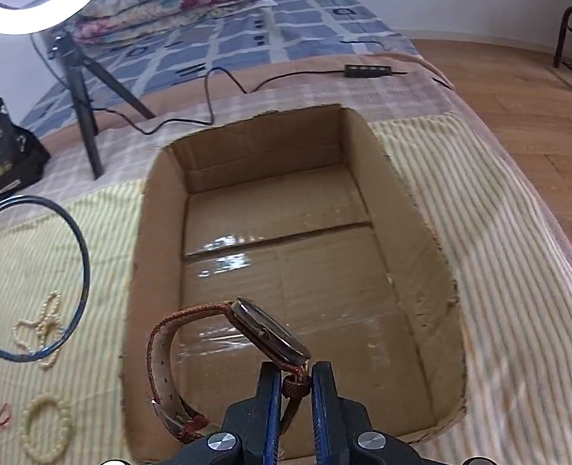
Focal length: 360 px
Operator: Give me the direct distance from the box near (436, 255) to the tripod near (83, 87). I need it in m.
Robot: 0.446 metres.
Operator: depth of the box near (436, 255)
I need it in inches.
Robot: 7.1 inches.
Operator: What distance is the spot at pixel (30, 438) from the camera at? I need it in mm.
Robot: 193 millimetres.
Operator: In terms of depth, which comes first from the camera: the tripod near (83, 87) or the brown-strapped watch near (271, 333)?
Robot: The brown-strapped watch.
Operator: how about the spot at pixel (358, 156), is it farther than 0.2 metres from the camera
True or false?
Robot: True.
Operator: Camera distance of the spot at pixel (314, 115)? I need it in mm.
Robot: 293 millimetres.
